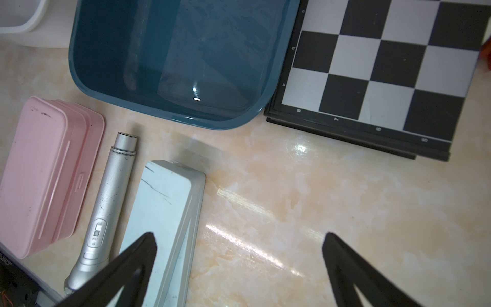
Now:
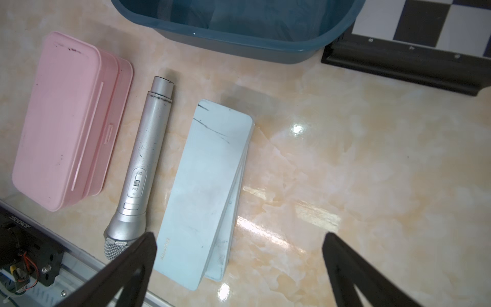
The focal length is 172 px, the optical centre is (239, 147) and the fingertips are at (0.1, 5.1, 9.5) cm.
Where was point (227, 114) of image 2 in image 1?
[169, 176]
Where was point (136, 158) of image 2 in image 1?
[97, 210]
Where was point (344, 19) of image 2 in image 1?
[256, 104]
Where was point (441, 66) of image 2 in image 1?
[364, 138]
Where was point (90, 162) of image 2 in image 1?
[59, 210]
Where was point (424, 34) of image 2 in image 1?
[346, 108]
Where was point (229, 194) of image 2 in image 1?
[172, 251]
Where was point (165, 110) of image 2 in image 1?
[127, 163]
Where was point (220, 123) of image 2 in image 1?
[163, 185]
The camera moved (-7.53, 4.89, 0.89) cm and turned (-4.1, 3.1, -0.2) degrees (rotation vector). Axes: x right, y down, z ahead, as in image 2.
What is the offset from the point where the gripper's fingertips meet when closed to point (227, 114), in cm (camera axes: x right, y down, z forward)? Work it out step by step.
Match in image 1: (169, 176)
Lens distortion: small
With the camera's turn undone = (169, 176) rotated by (4.1, -3.1, 0.2) degrees = (159, 164)
Disparity in x = 159 − 227 = -68 px
Pixels from centre = 159 − 239 = -80 px
Depth = (focal length × move right − pixels from centre × move ahead) ÷ disparity = (172 × (-7.53) − (-80) × 0.89) ÷ (-68) = (-1295.16 − (-71.2)) ÷ (-68) = -1223.96 ÷ (-68) = 18.0 cm
Right of the camera ≈ -1.3 cm
Down from the camera ≈ -3.3 cm
Offset = (right, down, depth) − fingertips = (-1.3, -3.3, 18.0) − (0.1, 5.1, 9.5) = (-1.4, -8.4, 8.5) cm
Between the fingers? no
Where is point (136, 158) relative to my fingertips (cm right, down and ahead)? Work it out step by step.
Match in image 1: (97, 210)
Lens distortion: small
With the camera's turn undone = (97, 210) rotated by (4.1, -3.1, 0.2) degrees = (84, 198)
Disparity in x = 84 − 136 = -52 px
Pixels from centre = 84 − 239 = -155 px
Depth = (focal length × move right − pixels from centre × move ahead) ÷ disparity = (172 × (-7.53) − (-155) × 0.89) ÷ (-52) = (-1295.16 − (-137.95)) ÷ (-52) = -1157.21 ÷ (-52) = 22.3 cm
Right of the camera = (x − centre x) × depth ÷ focal length = (136 − 239) × 22.3 ÷ 172 = -13.4 cm
Down from the camera = (y − centre y) × depth ÷ focal length = (158 − 147) × 22.3 ÷ 172 = 1.4 cm
Offset = (right, down, depth) − fingertips = (-13.4, 1.4, 22.3) − (0.1, 5.1, 9.5) = (-13.5, -3.7, 12.8) cm
Between the fingers? no
